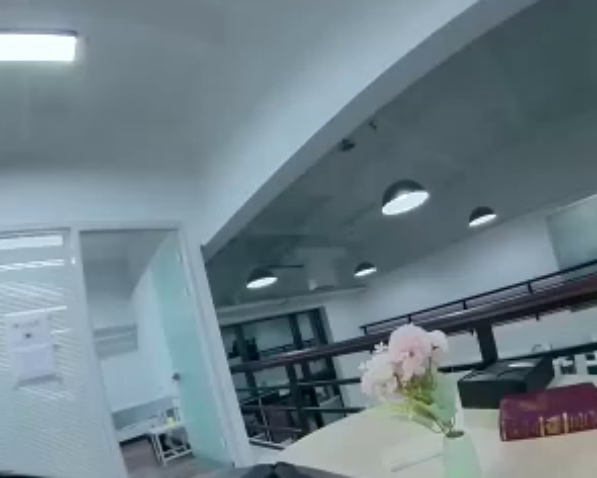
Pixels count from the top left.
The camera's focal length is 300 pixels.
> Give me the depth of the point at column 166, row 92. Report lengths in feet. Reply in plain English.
Its depth is about 8.5 feet.
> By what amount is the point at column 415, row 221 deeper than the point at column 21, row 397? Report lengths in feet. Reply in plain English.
The point at column 415, row 221 sits 13.7 feet further back.
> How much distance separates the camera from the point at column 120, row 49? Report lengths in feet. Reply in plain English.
The camera is 6.7 feet from the point at column 120, row 49.
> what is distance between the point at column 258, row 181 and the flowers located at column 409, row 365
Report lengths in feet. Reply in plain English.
I get 6.4 feet.
